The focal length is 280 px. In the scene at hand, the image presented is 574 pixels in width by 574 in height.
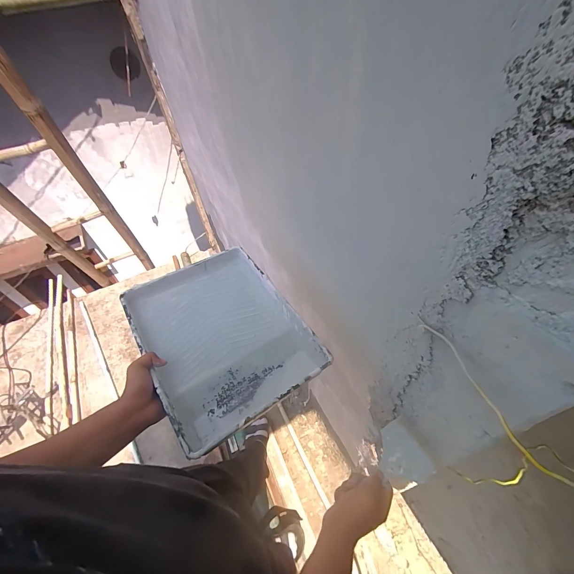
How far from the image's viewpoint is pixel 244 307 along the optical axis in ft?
2.010

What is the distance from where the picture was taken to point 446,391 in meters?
0.410

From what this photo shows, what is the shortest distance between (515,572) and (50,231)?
262.4 cm

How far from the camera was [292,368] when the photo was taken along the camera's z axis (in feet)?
1.881

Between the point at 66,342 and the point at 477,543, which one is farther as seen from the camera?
the point at 66,342

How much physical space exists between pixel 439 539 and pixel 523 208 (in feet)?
4.753

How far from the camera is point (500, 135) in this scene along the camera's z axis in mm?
208

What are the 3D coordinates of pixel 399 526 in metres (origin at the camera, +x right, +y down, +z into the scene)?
(0.437, 0.929, 1.082)

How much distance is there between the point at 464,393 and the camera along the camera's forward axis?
0.375 metres

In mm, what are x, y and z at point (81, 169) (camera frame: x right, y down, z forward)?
(-976, -558, 1328)

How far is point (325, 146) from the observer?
914mm

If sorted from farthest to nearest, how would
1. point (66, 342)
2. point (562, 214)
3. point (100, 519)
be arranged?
point (66, 342) → point (100, 519) → point (562, 214)

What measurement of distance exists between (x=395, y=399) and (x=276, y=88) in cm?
78.7

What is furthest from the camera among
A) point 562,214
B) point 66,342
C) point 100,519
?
point 66,342

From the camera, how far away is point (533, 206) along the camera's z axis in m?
0.215

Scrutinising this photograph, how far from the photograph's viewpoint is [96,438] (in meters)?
0.396

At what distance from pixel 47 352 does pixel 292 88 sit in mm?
2237

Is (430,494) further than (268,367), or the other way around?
(430,494)

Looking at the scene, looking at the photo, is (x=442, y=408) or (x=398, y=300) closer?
(x=442, y=408)

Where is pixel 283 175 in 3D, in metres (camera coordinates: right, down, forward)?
(-0.015, -0.417, 1.047)

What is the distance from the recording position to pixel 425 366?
0.422 meters

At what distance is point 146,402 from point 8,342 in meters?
2.297

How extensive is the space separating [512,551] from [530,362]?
1.386 meters
